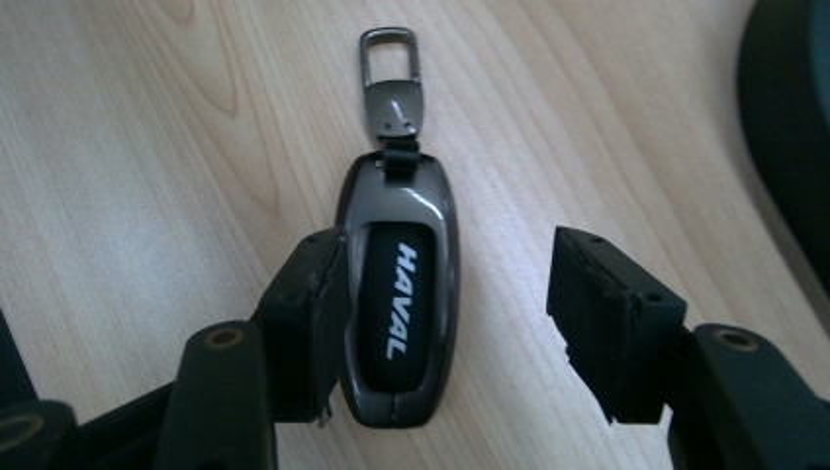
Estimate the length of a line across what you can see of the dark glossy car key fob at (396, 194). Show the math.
Physical size ≈ 13.7 cm
Edge pixels: (393, 28), (402, 425)
Size in the image = sqrt((402 - 393)^2 + (425 - 28)^2) = 397 px
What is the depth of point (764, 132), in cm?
15.1
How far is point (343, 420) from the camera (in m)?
0.15
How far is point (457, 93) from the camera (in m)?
0.16
